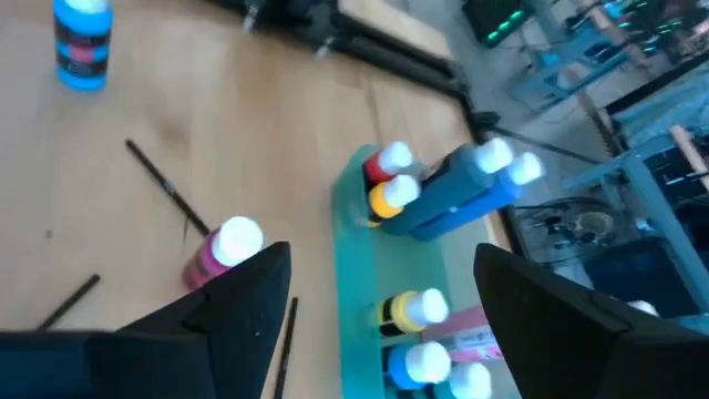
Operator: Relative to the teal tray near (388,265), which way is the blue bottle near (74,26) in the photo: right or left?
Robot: left
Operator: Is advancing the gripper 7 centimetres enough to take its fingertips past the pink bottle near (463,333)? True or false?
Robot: false
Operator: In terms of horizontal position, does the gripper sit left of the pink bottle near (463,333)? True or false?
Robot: true
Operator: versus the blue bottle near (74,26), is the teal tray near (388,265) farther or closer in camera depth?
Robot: farther
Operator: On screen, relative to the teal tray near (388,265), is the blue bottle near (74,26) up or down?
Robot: up
